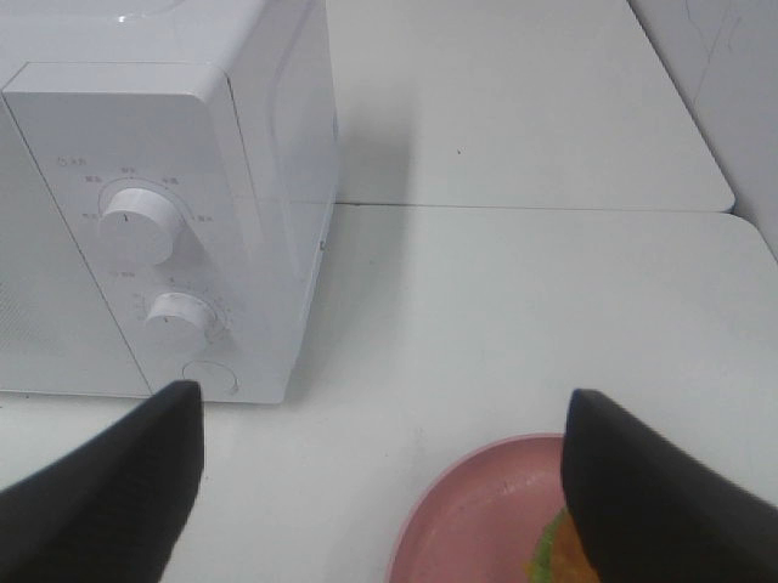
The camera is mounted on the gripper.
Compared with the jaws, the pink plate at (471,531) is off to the right.
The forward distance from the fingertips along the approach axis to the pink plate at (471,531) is 181 millimeters.
